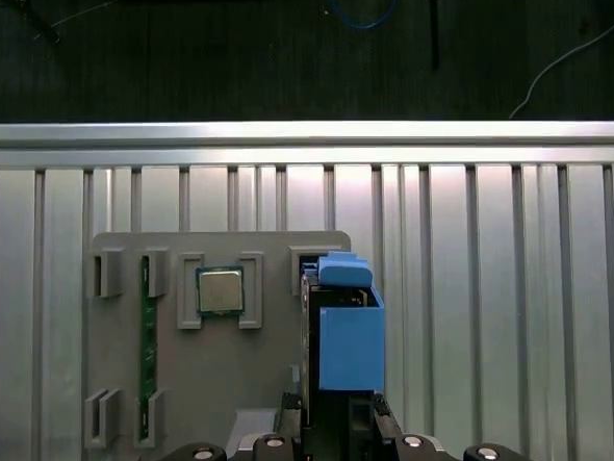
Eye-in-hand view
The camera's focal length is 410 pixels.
What is the depth value of the spot at x=350, y=54?
Answer: roughly 1172 mm
Please compute the straight-line distance between the spot at x=222, y=84 and the spot at x=572, y=175.
Answer: roughly 1001 mm
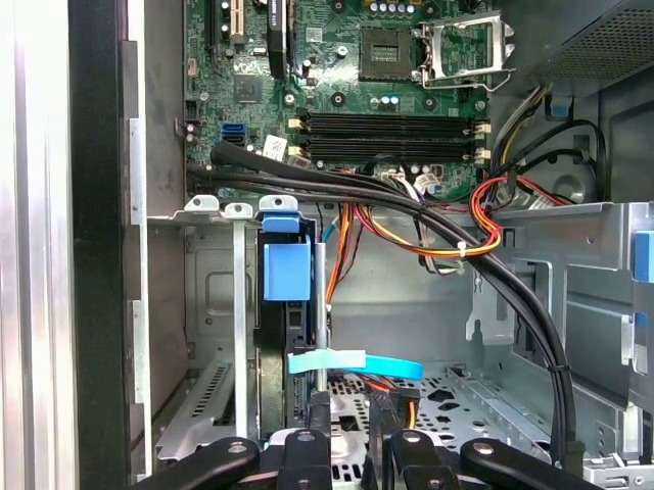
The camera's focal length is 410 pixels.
What is the depth value of the spot at x=498, y=166?
Answer: roughly 325 mm
Please compute the straight-line distance between the disk at x=284, y=270 and the spot at x=506, y=373.
Answer: roughly 221 mm
